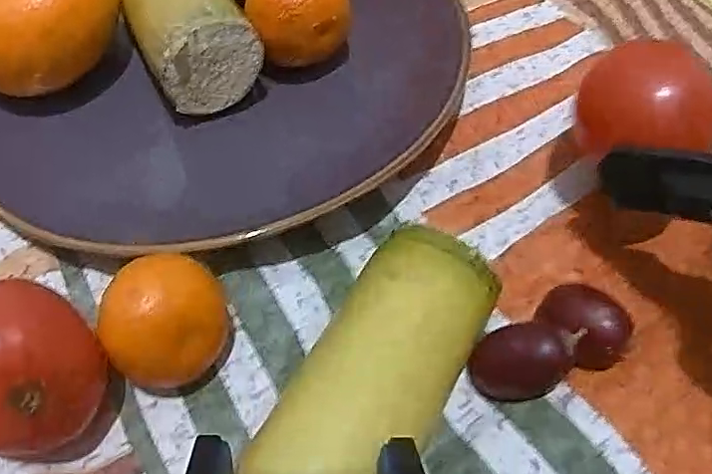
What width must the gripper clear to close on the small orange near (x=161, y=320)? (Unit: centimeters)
About 3.3 centimeters, judging by the image.
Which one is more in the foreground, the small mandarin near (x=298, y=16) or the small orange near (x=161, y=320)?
Should be the small orange.
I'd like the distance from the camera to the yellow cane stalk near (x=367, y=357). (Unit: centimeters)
The yellow cane stalk near (x=367, y=357) sits about 13.8 centimeters away.
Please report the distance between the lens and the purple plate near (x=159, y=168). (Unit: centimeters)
I'd estimate 19.1 centimeters.
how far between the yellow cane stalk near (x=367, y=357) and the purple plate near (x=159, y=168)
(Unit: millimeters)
Close to 99 millimeters.
